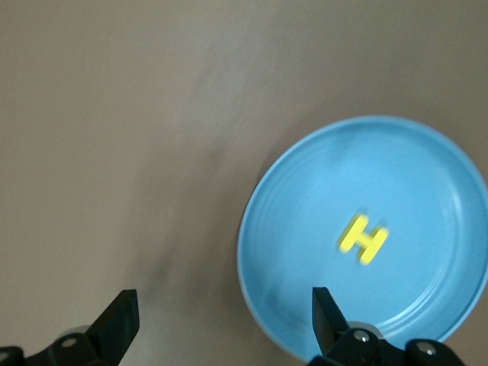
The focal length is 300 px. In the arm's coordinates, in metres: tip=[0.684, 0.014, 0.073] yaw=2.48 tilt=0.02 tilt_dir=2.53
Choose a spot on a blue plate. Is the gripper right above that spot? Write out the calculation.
Blue plate: pixel (306, 229)
Going straight down, the gripper lands at: (229, 247)
Error right in the picture ≈ 0.061 m
Error up in the picture ≈ 0.015 m
Picture right, in the arm's axes = (cos(yaw), sin(yaw)) = (cos(2.48), sin(2.48)) = (-0.789, 0.614)
Picture up, in the arm's axes = (-sin(yaw), cos(yaw)) = (-0.614, -0.789)
Move = error right · picture right + error up · picture up = 0.061 · (-0.789, 0.614) + 0.015 · (-0.614, -0.789) = (-0.057, 0.026) m
New position = tip + move = (0.684, 0.014) + (-0.057, 0.026) = (0.627, 0.040) m
Distance to move = √((-0.057)² + 0.026²) = 0.063 m
Lined up (within 0.02 m)? 0.063 ≥ 0.02, so no
